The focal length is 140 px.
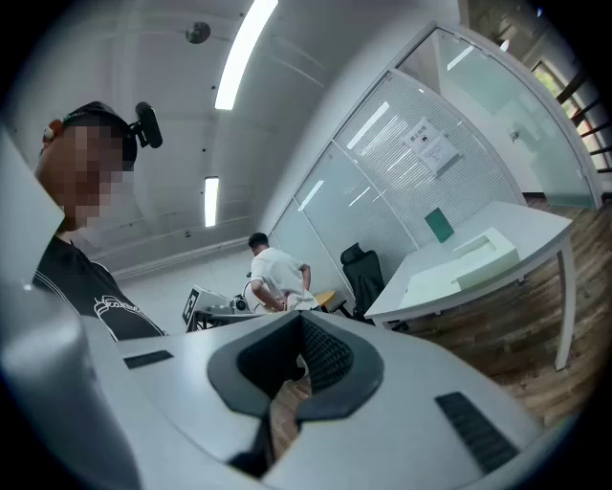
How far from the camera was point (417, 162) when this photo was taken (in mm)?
1087

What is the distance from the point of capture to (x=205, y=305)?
0.599 ft

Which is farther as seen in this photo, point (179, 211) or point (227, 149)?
point (179, 211)

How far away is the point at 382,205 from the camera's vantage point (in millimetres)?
1481

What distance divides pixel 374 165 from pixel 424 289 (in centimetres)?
139.9

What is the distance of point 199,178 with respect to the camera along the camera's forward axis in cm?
250.6

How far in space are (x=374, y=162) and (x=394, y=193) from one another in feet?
1.385

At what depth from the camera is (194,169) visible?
229.3cm

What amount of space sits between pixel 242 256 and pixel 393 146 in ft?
13.615

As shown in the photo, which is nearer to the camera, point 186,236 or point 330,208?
point 330,208

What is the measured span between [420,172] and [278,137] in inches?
96.91

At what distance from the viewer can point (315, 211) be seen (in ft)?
7.405

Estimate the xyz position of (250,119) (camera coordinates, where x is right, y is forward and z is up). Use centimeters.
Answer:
(-94.8, 202.4, 217.8)

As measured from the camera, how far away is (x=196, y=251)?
122.09 inches

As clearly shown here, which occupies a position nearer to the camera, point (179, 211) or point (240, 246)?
point (179, 211)

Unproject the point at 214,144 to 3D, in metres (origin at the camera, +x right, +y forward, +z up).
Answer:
(-1.632, 2.117, 1.779)

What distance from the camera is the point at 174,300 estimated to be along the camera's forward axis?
8.941 feet
